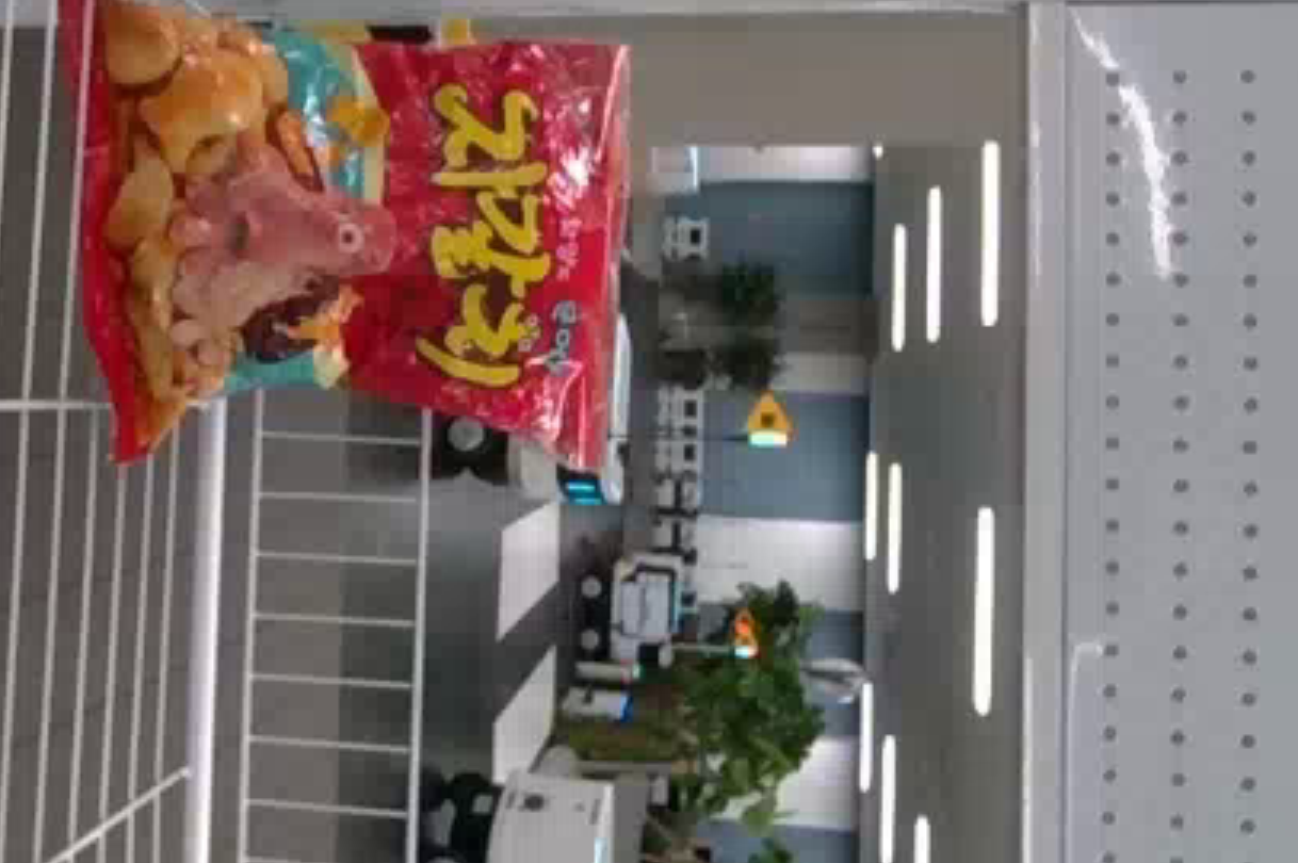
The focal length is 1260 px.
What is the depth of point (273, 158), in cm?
44.3
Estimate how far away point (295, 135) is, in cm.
45.2
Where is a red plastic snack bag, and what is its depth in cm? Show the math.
Position in the image: (487, 324)
Opposite edges: (480, 420), (494, 46)
Apparent size = sqrt((494 - 480)^2 + (420 - 46)^2) = 374 px
Actual size: about 14.8 cm
Depth = focal length * actual size / apparent size = 1260 * 14.8 / 374 = 49.9 cm
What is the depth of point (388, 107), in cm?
48.0
